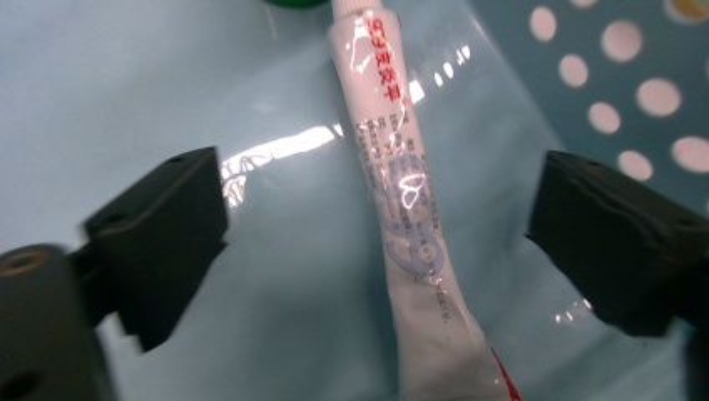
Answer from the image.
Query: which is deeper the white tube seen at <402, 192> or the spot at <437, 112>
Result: Measured from the camera, the farther of the white tube seen at <402, 192> and the spot at <437, 112> is the spot at <437, 112>.
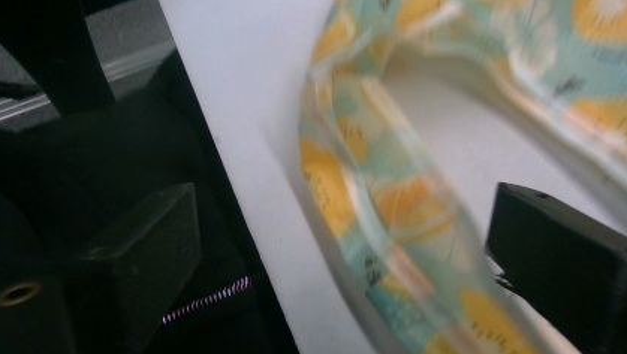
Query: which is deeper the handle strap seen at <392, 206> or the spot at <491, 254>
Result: Measured from the camera, the farther of the handle strap seen at <392, 206> and the spot at <491, 254> is the handle strap seen at <392, 206>.
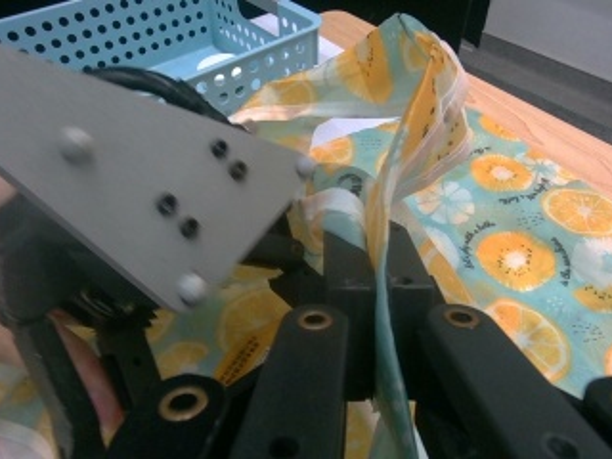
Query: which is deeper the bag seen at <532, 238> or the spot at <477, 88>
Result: Measured from the camera, the farther of the bag seen at <532, 238> and the spot at <477, 88> is the spot at <477, 88>.
